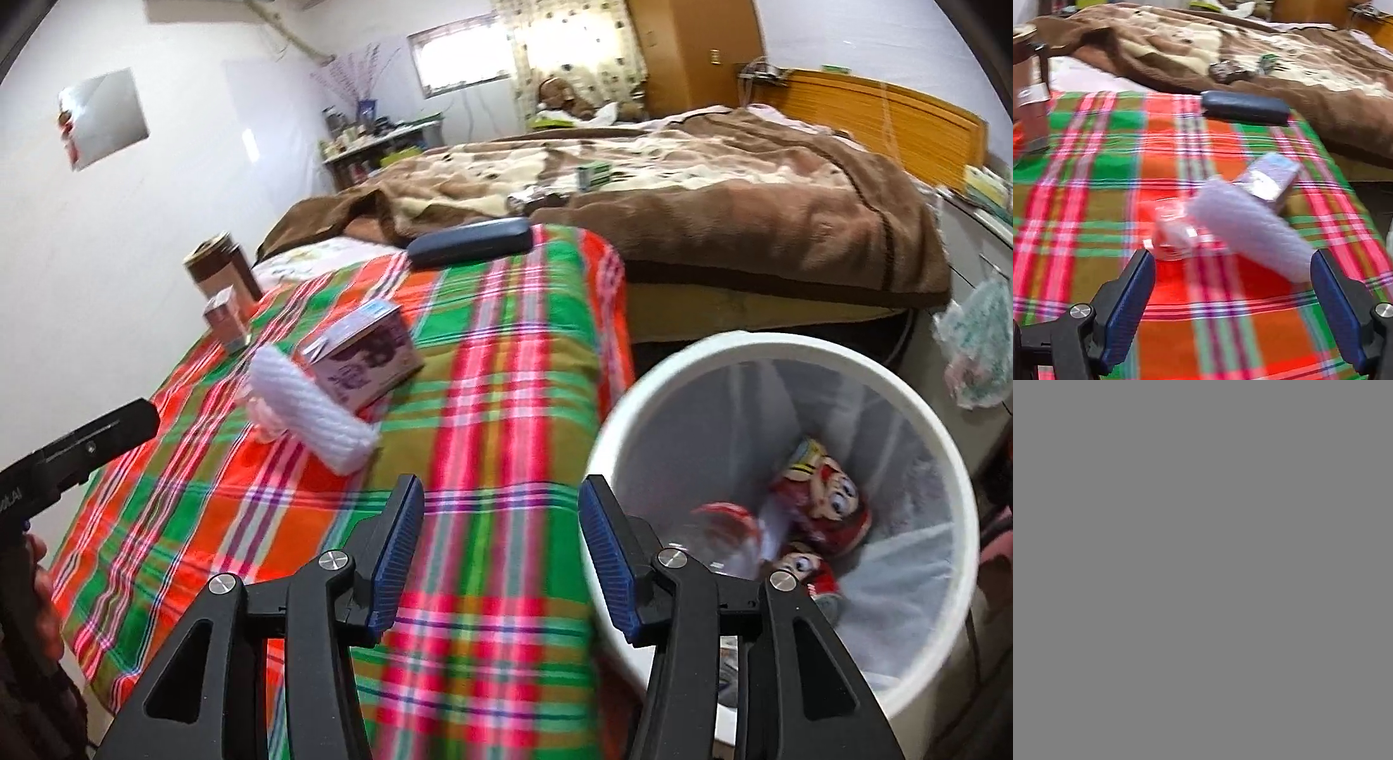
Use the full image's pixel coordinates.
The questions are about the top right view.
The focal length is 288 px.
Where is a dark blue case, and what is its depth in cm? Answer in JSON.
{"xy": [1246, 107], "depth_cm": 43.7}
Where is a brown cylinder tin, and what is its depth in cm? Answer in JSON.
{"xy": [1015, 75], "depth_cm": 30.1}
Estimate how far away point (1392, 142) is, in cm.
80.1
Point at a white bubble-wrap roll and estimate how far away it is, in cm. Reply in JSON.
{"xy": [1253, 231], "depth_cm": 21.1}
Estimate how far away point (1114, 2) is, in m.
1.874
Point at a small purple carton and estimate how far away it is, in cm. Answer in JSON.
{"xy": [1272, 180], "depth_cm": 24.8}
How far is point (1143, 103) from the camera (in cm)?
42.8
